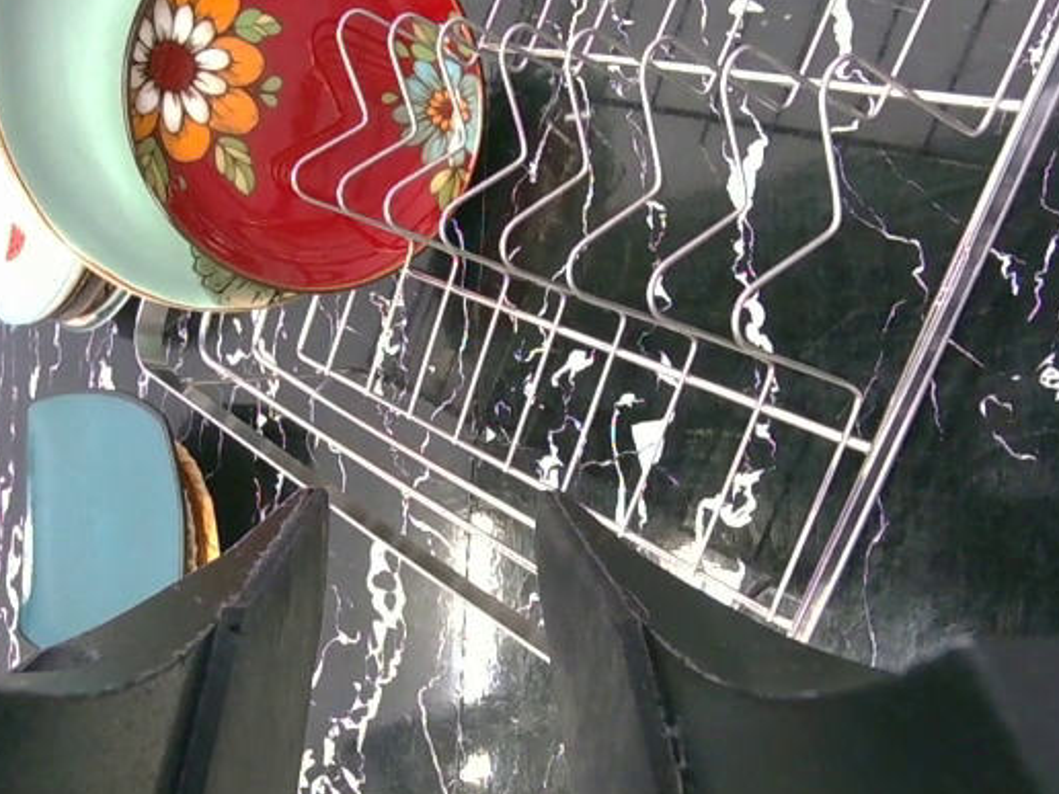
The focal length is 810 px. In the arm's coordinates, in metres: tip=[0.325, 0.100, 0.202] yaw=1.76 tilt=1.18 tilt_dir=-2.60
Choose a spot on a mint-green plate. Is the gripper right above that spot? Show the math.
Mint-green plate: at (52, 89)
Spot straight below the gripper: (767, 524)
Gap right in the picture ≈ -0.187 m
Gap up in the picture ≈ 0.162 m
Picture right, in the arm's axes = (cos(yaw), sin(yaw)) = (cos(1.76), sin(1.76)) = (-0.188, 0.982)
Picture up, in the arm's axes = (-sin(yaw), cos(yaw)) = (-0.982, -0.188)
Move = gap right × picture right + gap up × picture up = -0.187 × (-0.188, 0.982) + 0.162 × (-0.982, -0.188) = (-0.124, -0.214) m
New position = tip + move = (0.325, 0.100) + (-0.124, -0.214) = (0.201, -0.114) m
Length of the move = √((-0.124)² + (-0.214)²) = 0.247 m
Lined up (within 0.02 m)? 0.247 ≥ 0.02, so no
